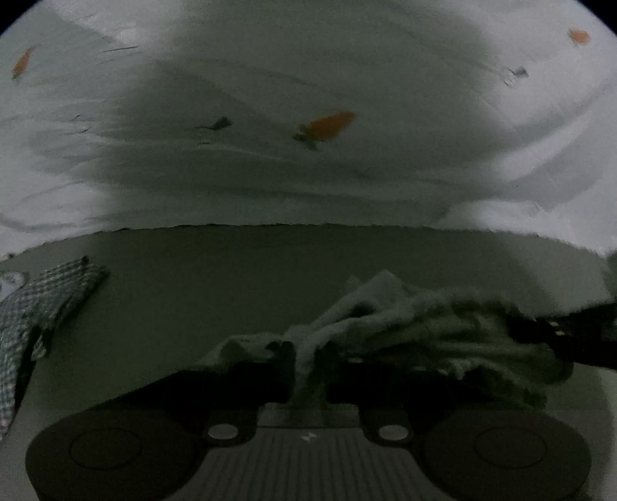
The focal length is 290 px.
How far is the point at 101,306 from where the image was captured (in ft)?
0.878

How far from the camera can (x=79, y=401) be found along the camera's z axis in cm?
18.7

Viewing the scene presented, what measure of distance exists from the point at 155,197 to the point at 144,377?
25.7cm

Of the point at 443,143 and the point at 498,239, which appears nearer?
the point at 443,143

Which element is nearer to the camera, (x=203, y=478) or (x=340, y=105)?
(x=203, y=478)

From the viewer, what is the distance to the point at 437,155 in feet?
1.108

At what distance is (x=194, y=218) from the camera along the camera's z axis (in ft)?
1.260

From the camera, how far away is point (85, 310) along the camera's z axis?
10.26 inches

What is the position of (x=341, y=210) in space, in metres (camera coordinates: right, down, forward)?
(0.046, -0.094, 0.383)

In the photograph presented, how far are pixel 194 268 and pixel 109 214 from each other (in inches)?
7.84

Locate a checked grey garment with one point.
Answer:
[34, 308]

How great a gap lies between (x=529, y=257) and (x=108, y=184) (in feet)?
2.185

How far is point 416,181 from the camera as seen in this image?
0.371 m

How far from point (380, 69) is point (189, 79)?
0.704ft

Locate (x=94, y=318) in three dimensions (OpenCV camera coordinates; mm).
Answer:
(-235, 43, 254)

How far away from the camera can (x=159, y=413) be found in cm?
6.3

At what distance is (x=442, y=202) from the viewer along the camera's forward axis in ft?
1.298

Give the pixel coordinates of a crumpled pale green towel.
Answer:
(417, 328)

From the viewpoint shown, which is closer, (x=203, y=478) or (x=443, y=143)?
(x=203, y=478)
